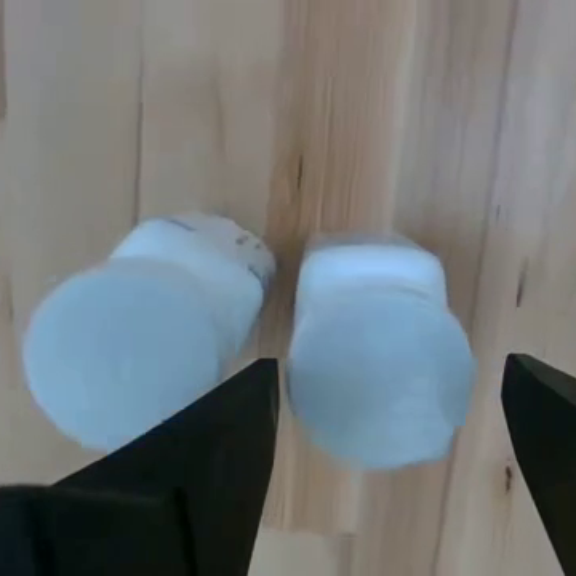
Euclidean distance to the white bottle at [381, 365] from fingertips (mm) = 6
